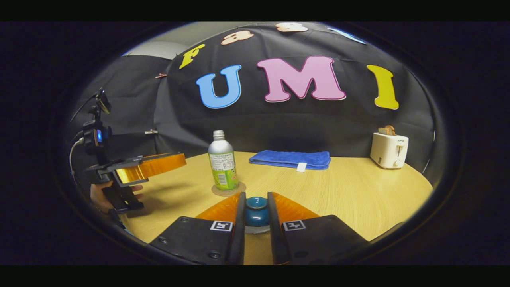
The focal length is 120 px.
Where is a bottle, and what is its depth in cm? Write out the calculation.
Position in the image: (222, 164)
Opposite edges: (210, 163), (235, 158)
Apparent span = sqrt((235 - 210)^2 + (163 - 158)^2) = 25 px
Physical span ≈ 6.6 cm
Distance = focal length * physical span / apparent span = 120 * 6.6 / 25 = 31.7 cm
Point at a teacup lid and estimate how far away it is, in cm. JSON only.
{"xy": [256, 212], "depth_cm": 11.2}
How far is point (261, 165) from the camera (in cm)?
53.2
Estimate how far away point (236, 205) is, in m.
0.111
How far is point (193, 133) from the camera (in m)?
0.844
